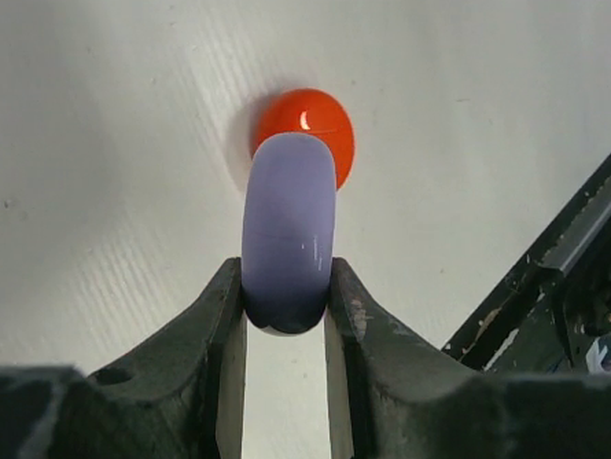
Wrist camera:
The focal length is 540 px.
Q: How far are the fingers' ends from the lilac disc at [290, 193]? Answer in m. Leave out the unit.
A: 0.042
